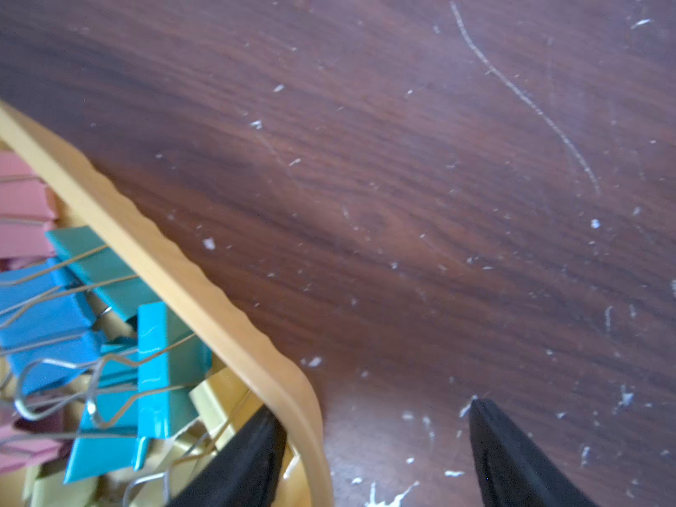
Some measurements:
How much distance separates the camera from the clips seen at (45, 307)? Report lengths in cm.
~13.5 centimetres.
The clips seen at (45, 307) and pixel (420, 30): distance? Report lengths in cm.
~24.5 centimetres.
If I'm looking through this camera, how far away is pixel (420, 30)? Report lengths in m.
~0.184 metres.
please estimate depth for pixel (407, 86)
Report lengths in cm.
~17.7 centimetres.
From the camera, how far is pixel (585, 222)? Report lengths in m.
~0.162 metres.
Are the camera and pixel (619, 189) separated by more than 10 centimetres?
Yes.
